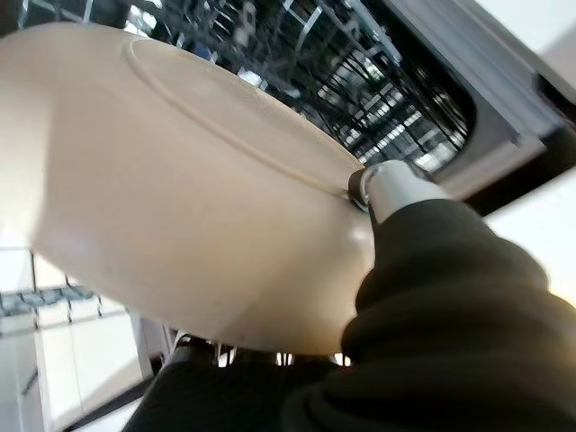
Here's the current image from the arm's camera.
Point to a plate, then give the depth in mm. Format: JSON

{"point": [180, 198], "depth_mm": 79}

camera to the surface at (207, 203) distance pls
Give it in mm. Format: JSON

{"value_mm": 81}

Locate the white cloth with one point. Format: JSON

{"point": null}

